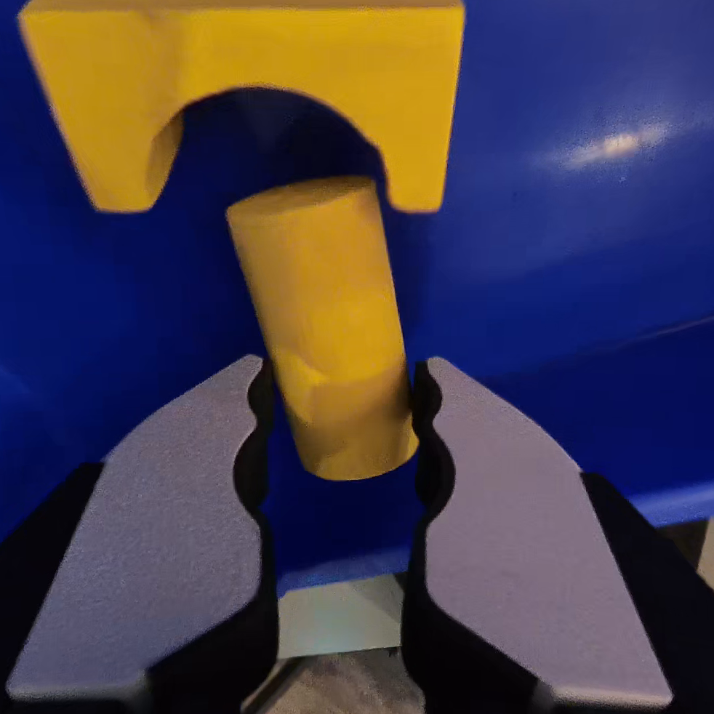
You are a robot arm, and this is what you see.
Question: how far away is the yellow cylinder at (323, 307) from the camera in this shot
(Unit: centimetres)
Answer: It's roughly 11.4 cm from the lens.

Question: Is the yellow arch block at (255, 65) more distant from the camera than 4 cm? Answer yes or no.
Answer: Yes

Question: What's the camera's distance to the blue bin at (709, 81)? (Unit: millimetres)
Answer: Around 120 mm.

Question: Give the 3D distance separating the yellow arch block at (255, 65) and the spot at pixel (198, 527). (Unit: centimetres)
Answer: Looks like 6.5 cm.

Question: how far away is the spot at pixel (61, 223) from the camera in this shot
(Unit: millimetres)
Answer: 131 mm or so.

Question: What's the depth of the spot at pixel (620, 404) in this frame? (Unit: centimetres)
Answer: Roughly 15.9 cm.

